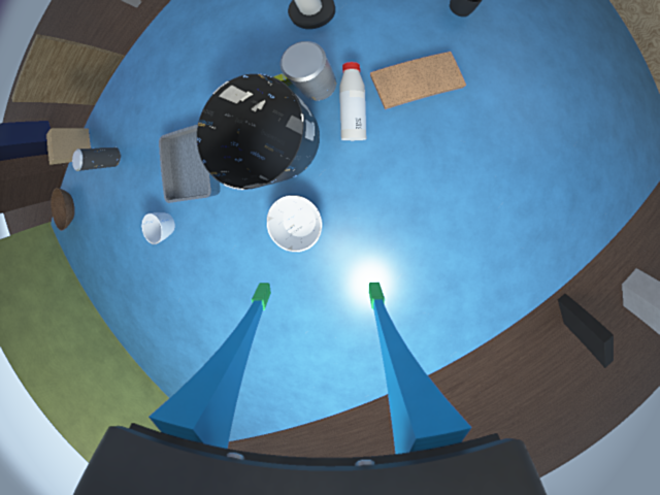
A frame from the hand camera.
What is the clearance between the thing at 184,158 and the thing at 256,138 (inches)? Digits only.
2
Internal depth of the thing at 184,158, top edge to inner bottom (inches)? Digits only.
1
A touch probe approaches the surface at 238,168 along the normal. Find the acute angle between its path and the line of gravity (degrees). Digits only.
88
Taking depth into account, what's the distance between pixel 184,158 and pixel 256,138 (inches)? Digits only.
7
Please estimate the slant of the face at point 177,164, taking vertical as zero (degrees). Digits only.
90
